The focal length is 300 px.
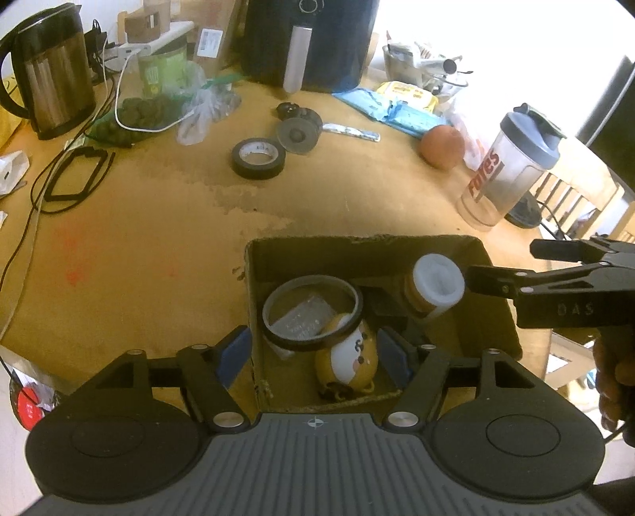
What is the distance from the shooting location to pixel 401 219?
37.4 cm

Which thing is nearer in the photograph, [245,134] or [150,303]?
[150,303]

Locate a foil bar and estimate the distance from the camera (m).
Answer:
(351, 132), 0.450 m

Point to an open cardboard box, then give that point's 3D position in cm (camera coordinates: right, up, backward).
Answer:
(496, 330), at (17.6, -6.3, -24.1)

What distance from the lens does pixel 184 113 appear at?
397mm

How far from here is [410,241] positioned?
265mm

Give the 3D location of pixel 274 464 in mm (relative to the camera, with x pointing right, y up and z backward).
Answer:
(-8, -39, -47)

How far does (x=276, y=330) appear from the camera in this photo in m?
0.25

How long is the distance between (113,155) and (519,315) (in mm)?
494

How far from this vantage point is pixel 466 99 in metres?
0.47

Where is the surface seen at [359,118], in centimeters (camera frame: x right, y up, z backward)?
(8.3, 26.9, -49.5)

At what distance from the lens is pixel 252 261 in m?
0.24

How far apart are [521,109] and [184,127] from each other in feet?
1.58

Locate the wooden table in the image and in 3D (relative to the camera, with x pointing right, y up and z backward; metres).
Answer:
[159,246], at (-0.170, 0.020, -0.292)

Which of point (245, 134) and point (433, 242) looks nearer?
point (433, 242)

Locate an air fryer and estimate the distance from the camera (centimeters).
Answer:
(310, 40), 38.7 centimeters

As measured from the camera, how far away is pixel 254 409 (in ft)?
0.74

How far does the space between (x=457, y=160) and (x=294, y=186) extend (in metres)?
0.28

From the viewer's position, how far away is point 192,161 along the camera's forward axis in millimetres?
366

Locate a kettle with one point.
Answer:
[48, 72]

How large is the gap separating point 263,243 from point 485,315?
0.735 ft

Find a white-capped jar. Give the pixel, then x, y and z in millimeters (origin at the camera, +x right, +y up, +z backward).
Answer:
[439, 286], at (112, -20, -250)

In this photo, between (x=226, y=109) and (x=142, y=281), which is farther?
(x=226, y=109)
